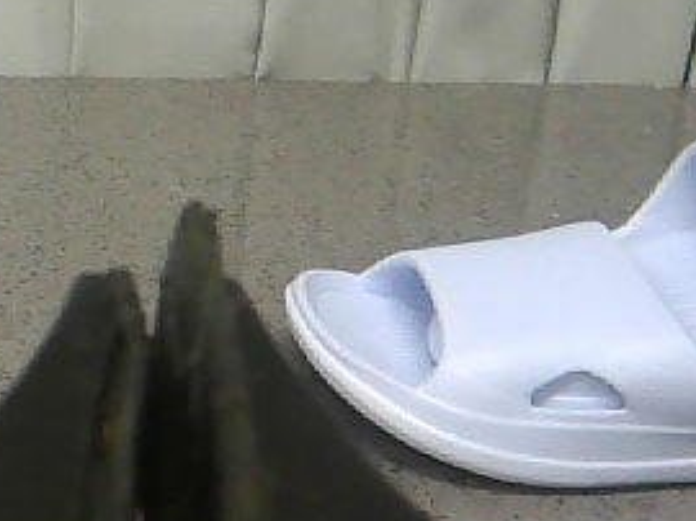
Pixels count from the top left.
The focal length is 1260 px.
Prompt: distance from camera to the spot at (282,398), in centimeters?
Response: Estimated at 9.9 cm.

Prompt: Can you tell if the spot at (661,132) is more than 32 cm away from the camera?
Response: yes

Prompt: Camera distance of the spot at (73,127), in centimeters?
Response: It's 68.4 cm away.

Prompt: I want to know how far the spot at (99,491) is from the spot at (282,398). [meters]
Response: The distance is about 0.019 m.

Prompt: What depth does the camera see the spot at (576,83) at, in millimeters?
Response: 850 mm or so.

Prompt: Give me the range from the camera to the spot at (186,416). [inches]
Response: 4.3 in or so.

